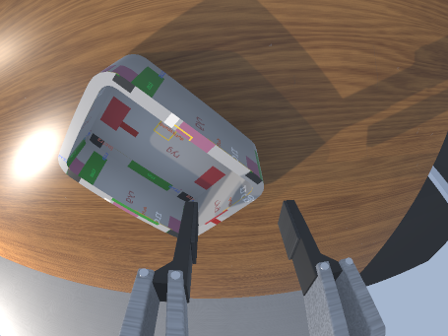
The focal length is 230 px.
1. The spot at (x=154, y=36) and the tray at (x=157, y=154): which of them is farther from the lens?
the tray at (x=157, y=154)
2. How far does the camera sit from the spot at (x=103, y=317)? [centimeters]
approx. 47.6 centimeters
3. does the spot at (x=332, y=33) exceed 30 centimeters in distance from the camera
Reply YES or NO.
NO
